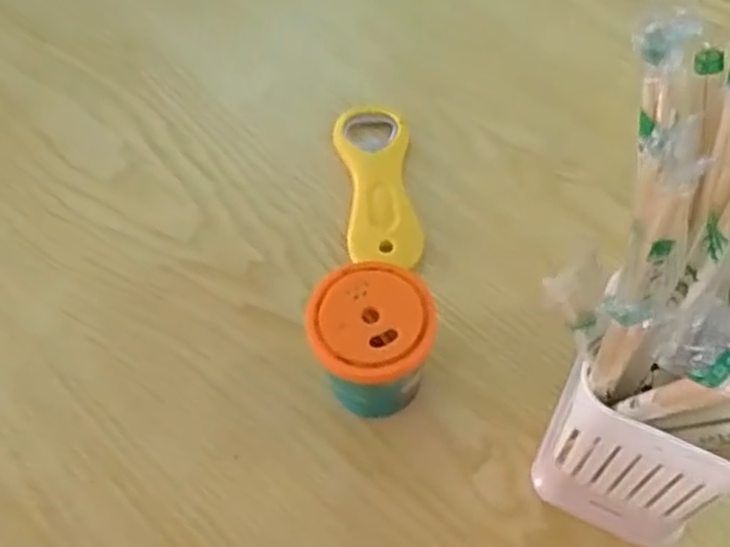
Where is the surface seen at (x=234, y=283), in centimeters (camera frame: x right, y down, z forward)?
(-7.4, 0.6, 45.6)

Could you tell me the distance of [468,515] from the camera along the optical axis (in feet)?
1.260

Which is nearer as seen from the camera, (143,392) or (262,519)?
(262,519)

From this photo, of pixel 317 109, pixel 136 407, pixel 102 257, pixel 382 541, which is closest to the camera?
pixel 382 541

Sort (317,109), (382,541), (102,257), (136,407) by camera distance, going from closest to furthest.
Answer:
(382,541) < (136,407) < (102,257) < (317,109)

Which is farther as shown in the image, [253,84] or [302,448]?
[253,84]

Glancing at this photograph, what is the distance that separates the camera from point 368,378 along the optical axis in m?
0.353

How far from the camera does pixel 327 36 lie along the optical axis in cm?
56.1

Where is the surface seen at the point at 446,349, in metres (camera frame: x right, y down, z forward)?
(0.044, 0.041, 0.427)

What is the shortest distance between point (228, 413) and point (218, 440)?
15mm

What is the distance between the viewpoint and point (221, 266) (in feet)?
1.518

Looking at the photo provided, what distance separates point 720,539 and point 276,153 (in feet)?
1.097

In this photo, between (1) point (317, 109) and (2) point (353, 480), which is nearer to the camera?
(2) point (353, 480)

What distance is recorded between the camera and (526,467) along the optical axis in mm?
394

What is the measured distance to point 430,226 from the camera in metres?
0.467

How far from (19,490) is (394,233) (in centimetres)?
23.7

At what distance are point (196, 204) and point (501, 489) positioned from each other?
246 mm

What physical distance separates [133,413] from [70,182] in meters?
0.163

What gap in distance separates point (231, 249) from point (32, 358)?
0.400ft

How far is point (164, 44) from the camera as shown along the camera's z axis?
57.0cm

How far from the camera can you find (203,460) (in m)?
0.406

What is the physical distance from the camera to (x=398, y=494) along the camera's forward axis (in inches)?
15.42

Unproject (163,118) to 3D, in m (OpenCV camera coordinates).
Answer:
(-0.132, -0.102, 0.528)
